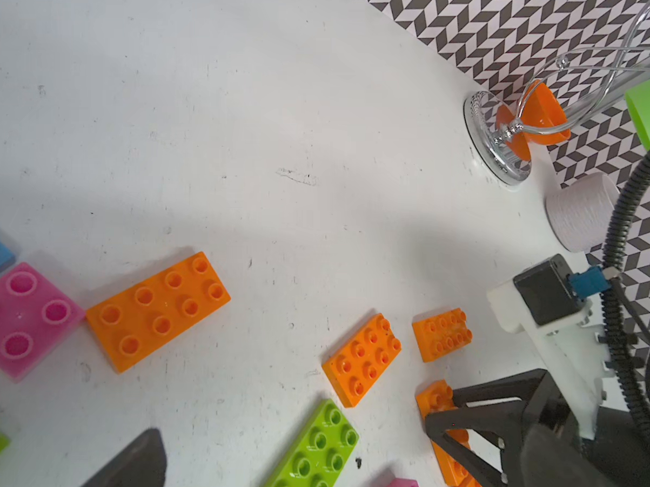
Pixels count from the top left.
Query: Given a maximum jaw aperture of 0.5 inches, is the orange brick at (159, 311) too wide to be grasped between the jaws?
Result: Yes
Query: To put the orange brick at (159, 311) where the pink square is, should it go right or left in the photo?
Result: Left
